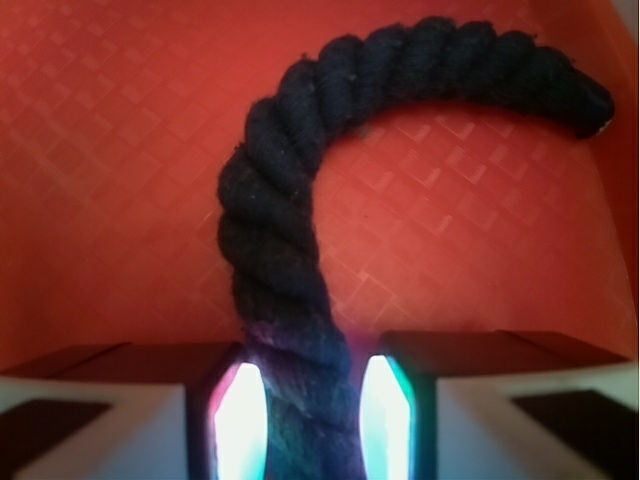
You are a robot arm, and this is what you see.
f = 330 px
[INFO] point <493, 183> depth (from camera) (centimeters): 7.8
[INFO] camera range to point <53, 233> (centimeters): 7.2
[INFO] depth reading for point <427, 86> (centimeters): 7.0
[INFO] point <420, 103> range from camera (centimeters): 8.2
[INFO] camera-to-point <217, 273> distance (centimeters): 7.2
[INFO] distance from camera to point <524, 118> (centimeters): 8.2
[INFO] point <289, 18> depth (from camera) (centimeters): 8.5
